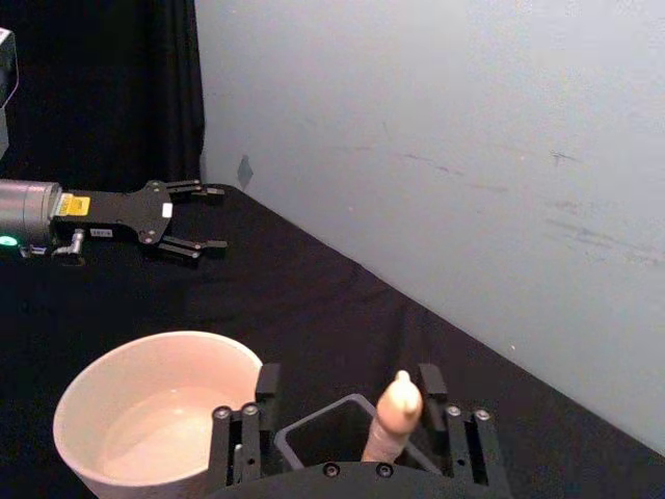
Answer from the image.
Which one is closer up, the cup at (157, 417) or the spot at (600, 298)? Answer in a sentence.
Measured from the camera, the closer of the cup at (157, 417) and the spot at (600, 298) is the cup at (157, 417).
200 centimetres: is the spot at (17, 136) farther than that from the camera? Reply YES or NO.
NO.
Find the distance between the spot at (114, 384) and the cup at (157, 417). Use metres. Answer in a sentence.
The distance of the spot at (114, 384) from the cup at (157, 417) is about 0.042 metres.
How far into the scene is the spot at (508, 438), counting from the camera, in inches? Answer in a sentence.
The distance from the camera to the spot at (508, 438) is 13.9 inches.
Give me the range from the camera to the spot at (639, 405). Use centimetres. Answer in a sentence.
The z-distance from the camera to the spot at (639, 405) is 35.8 centimetres.
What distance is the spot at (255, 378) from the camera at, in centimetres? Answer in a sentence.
The spot at (255, 378) has a depth from the camera of 29.6 centimetres.
